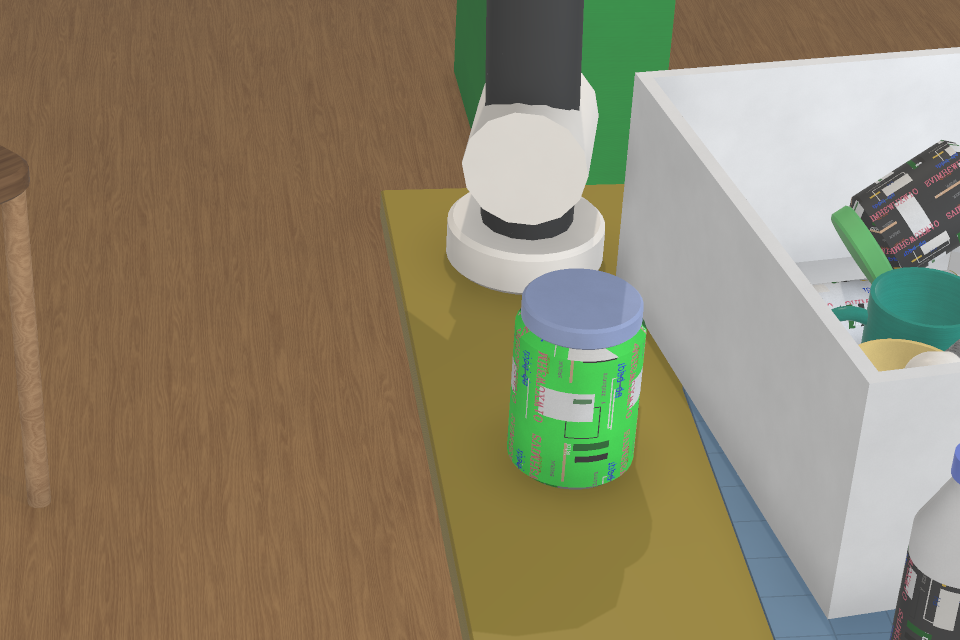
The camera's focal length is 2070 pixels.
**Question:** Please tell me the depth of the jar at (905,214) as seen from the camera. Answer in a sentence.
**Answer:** Its depth is about 141cm.

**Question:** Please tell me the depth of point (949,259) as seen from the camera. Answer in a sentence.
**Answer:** Its depth is about 153cm.

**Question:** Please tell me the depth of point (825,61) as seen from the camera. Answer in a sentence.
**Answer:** Its depth is about 150cm.

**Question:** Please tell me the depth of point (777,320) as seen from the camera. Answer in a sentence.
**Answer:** Its depth is about 126cm.

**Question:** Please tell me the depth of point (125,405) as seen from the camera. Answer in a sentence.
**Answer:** Its depth is about 270cm.

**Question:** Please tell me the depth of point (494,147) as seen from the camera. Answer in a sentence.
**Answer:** Its depth is about 148cm.

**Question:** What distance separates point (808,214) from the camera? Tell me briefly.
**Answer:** Somewhere near 156cm.

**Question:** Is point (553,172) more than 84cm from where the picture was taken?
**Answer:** yes

